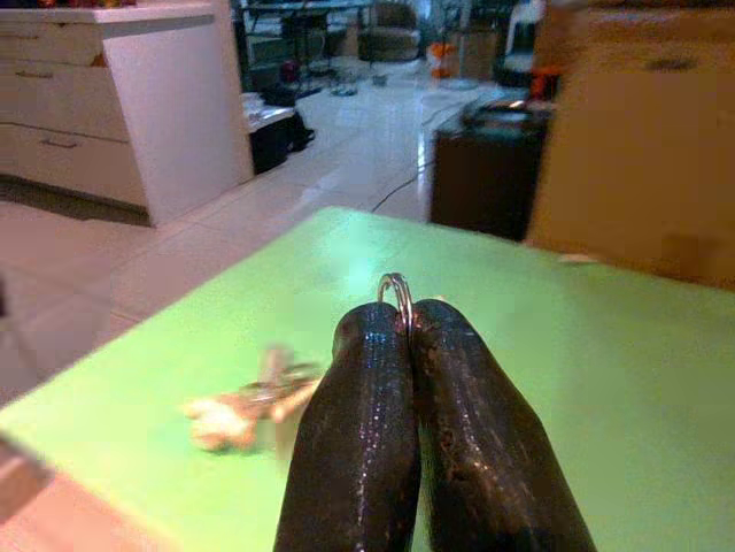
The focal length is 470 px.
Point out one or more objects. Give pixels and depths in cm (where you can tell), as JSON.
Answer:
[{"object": "green board", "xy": [597, 381], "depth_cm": 36.6}, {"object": "key ring", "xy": [400, 292]}]

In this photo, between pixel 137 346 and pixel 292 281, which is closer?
pixel 137 346

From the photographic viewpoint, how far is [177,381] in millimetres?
356

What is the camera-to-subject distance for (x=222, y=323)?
16.61 inches

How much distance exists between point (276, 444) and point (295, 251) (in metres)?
0.28

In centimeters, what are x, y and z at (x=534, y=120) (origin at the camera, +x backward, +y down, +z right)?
(-89.9, -30.0, 32.5)

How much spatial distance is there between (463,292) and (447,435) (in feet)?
1.37

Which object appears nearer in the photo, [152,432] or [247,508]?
[247,508]

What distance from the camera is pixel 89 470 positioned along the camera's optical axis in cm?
28.9

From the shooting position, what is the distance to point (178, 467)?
0.29 meters

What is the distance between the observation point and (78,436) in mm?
311

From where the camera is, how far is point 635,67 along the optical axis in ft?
1.42

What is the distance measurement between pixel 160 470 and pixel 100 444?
5.1 centimetres

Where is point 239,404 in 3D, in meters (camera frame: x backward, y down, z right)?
(-0.312, 0.087, -0.086)

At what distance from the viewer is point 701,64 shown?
41.2cm

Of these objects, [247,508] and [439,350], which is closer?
[439,350]

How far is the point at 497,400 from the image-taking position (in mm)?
65
